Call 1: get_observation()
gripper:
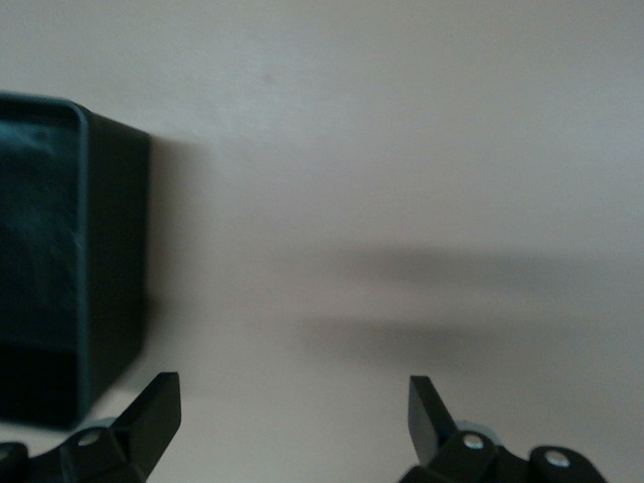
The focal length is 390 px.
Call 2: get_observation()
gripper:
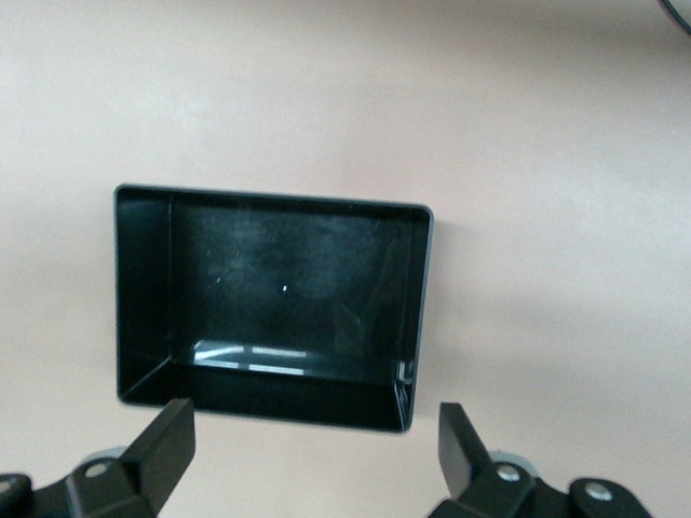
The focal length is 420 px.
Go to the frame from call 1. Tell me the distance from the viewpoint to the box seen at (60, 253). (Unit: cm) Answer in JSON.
{"value_cm": 35.6}
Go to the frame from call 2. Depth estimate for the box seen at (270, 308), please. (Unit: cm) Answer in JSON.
{"value_cm": 52.4}
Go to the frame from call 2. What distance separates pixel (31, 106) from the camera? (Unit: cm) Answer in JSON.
{"value_cm": 51.1}
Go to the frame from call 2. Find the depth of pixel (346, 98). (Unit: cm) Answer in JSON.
{"value_cm": 48.6}
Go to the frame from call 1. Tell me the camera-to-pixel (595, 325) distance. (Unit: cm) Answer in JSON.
{"value_cm": 34.0}
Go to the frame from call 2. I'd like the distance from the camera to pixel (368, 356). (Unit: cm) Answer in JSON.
{"value_cm": 52.1}
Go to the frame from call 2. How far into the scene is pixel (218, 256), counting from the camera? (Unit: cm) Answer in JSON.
{"value_cm": 51.5}
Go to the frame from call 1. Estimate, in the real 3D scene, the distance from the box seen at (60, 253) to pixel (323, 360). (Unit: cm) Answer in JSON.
{"value_cm": 26.2}
